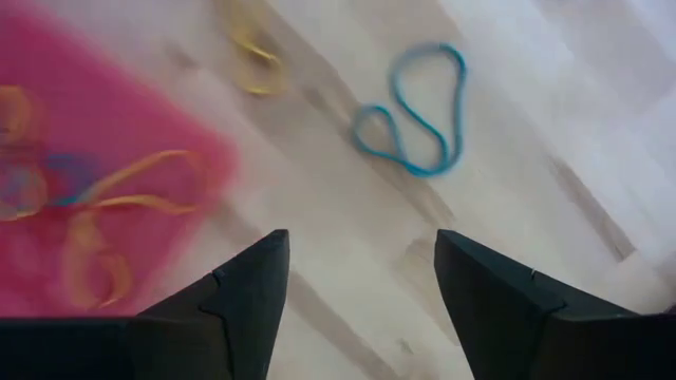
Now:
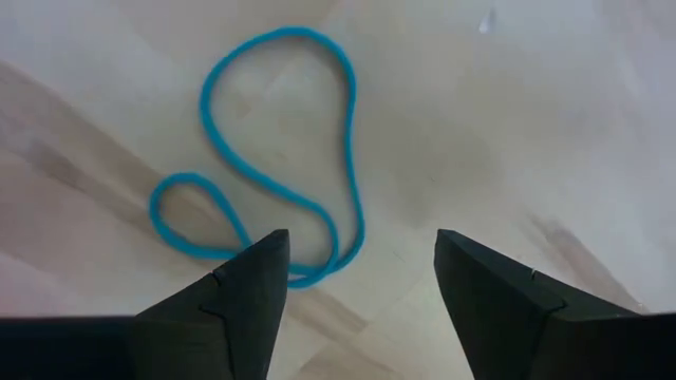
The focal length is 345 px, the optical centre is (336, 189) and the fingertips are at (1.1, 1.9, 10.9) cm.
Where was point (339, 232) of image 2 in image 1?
[448, 148]
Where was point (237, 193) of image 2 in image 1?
[399, 120]
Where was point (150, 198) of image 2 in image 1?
[354, 119]
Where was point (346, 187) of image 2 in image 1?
[454, 123]
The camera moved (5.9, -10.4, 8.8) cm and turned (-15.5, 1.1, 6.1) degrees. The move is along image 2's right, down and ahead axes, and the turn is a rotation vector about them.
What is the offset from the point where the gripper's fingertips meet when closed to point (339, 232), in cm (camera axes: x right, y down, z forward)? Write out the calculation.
Match in image 1: (448, 148)
Lens distortion: small
Without the rotation = (448, 148) rotated by (15.5, -1.1, -6.1) degrees = (439, 36)
Parallax in y = 36 - 232 = -196 px
Pixels from centre = 36 - 189 = -153 px
Depth = (focal length · move down - pixels from centre · move ahead) / parallax = (345 · (-10.4) - (-153) · 8.8) / (-196) = (-3588 - (-1346.4)) / (-196) = -2241.6 / (-196) = 11.4 cm
Right of the camera = (x - centre x) · depth / focal length = (339 - 336) · 11.4 / 345 = 0.1 cm
Down from the camera = (y - centre y) · depth / focal length = (232 - 189) · 11.4 / 345 = 1.4 cm
From the fingertips = (right, down, depth) - fingertips = (0.1, 1.4, 11.4) - (1.1, 1.9, 10.9) = (-1.0, -0.5, 0.5) cm
Would the fingertips close on that exact spot? maybe
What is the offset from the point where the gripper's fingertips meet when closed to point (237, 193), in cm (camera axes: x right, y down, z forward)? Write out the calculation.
Match in image 1: (399, 120)
Lens distortion: small
Without the rotation = (399, 120) rotated by (15.5, -1.1, -6.1) degrees = (384, 8)
Parallax in y = 8 - 193 = -185 px
Pixels from centre = 8 - 189 = -181 px
Depth = (focal length · move down - pixels from centre · move ahead) / parallax = (345 · (-10.4) - (-181) · 8.8) / (-185) = (-3588 - (-1592.8)) / (-185) = -1995.2 / (-185) = 10.8 cm
Right of the camera = (x - centre x) · depth / focal length = (237 - 336) · 10.8 / 345 = -3.1 cm
Down from the camera = (y - centre y) · depth / focal length = (193 - 189) · 10.8 / 345 = 0.1 cm
From the fingertips = (right, down, depth) - fingertips = (-3.1, 0.1, 10.8) - (1.1, 1.9, 10.9) = (-4.2, -1.8, -0.1) cm
Would the fingertips close on that exact spot? maybe
